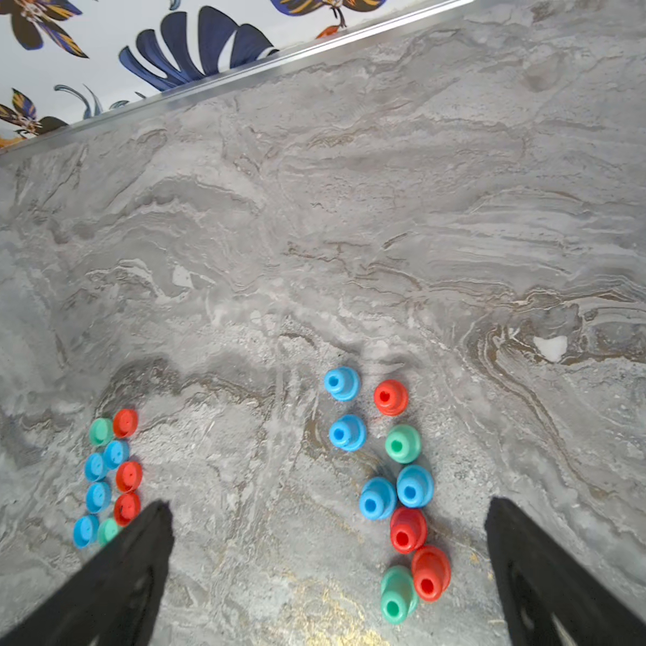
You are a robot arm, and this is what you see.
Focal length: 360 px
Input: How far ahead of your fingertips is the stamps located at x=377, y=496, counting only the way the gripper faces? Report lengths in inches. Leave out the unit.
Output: 4.2
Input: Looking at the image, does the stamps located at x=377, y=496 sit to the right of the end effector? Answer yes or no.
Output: Yes.
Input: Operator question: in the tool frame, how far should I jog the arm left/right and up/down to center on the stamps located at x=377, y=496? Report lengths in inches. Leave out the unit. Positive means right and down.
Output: 1.1, 4.9
